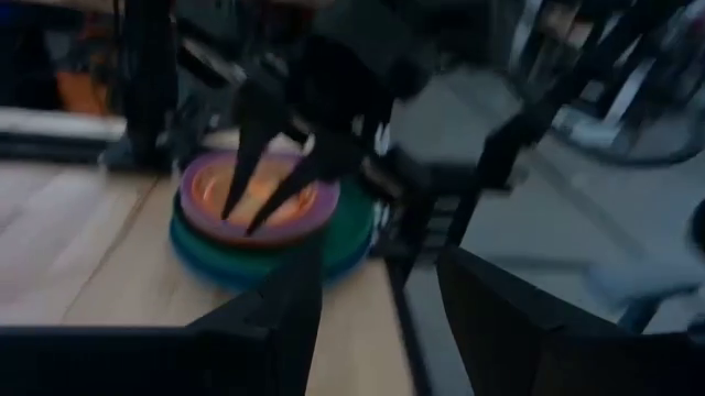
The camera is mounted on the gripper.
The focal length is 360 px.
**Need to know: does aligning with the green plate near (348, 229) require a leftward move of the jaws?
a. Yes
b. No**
a

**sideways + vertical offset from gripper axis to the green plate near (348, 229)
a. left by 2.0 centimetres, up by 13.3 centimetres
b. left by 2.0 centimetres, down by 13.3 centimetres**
b

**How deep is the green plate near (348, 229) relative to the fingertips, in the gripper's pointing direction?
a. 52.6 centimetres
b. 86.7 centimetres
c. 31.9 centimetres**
c

